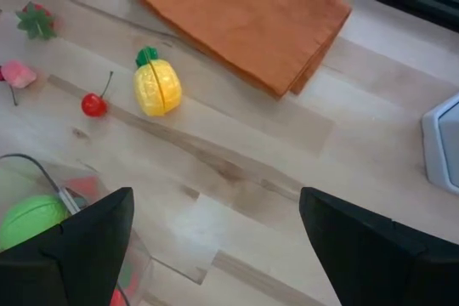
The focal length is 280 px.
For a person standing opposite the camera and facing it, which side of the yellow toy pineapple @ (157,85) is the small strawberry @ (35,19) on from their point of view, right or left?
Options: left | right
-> right
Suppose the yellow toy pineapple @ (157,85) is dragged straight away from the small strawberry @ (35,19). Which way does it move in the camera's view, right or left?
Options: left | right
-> right
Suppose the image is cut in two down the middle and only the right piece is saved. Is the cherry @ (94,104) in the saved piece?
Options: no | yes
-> no
